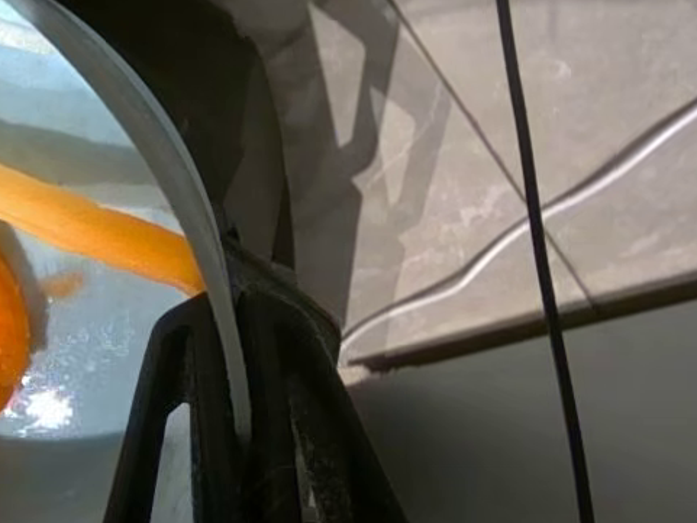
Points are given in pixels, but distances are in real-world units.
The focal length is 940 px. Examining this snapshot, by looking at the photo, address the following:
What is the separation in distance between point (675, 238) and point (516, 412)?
0.195 metres

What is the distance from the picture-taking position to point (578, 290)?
832mm

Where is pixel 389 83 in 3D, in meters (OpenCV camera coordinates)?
(0.024, -0.119, 0.672)

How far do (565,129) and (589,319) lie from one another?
0.678 ft

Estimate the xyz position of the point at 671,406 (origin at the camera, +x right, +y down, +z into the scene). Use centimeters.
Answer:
(24.7, 11.7, 79.3)

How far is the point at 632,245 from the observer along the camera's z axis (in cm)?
79.2

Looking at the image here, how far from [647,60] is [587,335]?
255 millimetres

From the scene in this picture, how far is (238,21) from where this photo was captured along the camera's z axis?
63.2 cm

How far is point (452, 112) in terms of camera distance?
2.272 feet

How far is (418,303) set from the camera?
2.806 feet

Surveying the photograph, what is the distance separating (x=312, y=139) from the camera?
0.708 meters

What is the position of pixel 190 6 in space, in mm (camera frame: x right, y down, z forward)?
(-102, -161, 610)

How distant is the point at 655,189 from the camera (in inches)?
29.24

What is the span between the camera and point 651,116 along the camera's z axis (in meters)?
0.692

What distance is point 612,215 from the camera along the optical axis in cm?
76.6
